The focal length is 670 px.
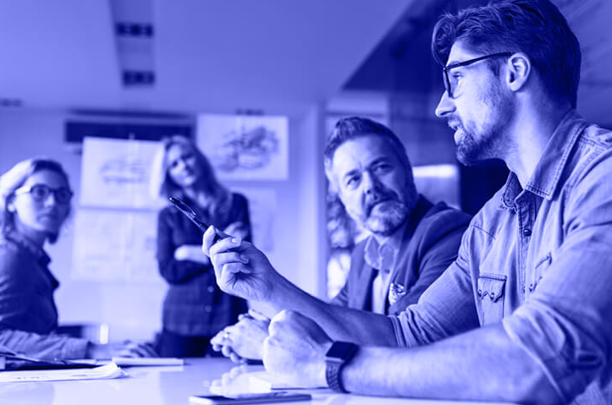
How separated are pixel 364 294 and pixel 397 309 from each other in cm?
45

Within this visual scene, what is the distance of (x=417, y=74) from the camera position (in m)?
4.28

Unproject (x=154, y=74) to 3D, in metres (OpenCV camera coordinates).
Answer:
(-0.88, -0.75, 3.90)

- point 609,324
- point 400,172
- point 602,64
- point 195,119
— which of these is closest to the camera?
point 609,324

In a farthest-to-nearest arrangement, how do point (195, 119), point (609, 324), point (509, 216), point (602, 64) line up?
point (195, 119) → point (602, 64) → point (509, 216) → point (609, 324)

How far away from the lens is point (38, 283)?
2.28m

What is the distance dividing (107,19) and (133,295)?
1.42 meters

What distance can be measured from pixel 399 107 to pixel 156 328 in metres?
1.99

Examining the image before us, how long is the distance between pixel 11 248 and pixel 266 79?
2036mm

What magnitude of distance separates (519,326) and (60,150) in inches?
129

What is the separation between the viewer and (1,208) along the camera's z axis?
8.14 ft

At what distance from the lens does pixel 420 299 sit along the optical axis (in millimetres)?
1434

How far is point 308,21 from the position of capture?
345 centimetres

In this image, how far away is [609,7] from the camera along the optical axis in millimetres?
3140

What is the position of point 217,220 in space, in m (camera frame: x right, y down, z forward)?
(-0.43, 0.09, 3.29)

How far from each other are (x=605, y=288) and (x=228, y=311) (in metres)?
2.48

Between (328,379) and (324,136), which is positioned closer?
(328,379)

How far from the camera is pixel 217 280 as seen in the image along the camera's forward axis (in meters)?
1.37

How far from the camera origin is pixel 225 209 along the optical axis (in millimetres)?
3372

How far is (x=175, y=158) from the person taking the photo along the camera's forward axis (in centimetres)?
359

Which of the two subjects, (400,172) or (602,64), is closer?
(400,172)

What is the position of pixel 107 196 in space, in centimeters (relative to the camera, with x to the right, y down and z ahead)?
(-109, -3, 368)

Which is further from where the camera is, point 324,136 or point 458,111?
point 324,136
